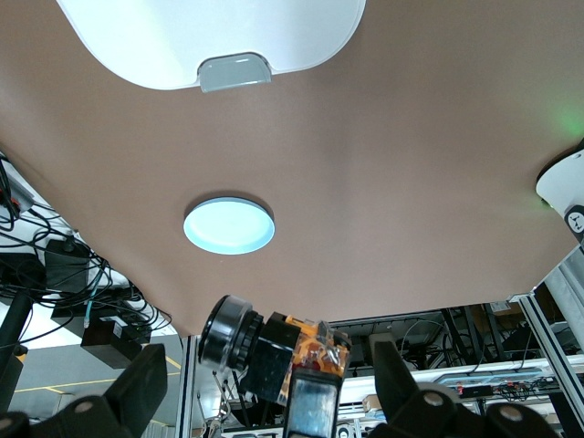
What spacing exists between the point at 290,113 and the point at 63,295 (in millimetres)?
759

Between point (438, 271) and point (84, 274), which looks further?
point (438, 271)

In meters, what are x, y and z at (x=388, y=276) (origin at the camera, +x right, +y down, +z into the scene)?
(0.259, 0.156, 0.973)

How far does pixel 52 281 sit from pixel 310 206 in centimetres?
64.4

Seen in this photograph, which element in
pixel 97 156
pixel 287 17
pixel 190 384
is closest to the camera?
pixel 287 17

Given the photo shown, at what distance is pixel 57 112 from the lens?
50.5 cm

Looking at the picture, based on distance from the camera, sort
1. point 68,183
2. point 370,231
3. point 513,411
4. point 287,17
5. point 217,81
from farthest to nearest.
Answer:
point 370,231 → point 68,183 → point 217,81 → point 287,17 → point 513,411

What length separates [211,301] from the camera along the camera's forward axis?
1025mm

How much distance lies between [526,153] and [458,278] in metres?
0.482

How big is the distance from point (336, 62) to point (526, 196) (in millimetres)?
524

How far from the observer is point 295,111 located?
0.529 metres

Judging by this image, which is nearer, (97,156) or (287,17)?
(287,17)

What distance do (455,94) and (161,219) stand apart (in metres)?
0.574

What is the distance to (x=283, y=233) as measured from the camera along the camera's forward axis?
77.3cm

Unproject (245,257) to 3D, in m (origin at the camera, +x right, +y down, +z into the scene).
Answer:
(-0.118, 0.089, 0.846)

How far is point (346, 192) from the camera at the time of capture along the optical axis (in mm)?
681

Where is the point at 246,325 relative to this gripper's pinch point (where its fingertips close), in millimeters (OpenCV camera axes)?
(-32, 35, 156)

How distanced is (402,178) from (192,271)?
549 millimetres

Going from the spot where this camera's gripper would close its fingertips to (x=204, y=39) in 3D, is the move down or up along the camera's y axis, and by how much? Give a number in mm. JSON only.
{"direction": "up", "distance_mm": 208}

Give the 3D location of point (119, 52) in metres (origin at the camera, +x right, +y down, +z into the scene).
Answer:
(-0.146, -0.140, 0.292)

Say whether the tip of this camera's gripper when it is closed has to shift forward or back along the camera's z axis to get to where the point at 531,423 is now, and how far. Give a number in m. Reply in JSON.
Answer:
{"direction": "back", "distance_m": 0.073}

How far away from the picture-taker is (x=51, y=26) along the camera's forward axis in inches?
16.30

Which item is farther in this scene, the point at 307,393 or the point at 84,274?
the point at 84,274

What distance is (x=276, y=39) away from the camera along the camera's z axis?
293 millimetres

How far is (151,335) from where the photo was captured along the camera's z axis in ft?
3.878

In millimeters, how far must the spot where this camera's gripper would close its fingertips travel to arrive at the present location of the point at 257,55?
246

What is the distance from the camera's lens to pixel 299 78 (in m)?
0.486
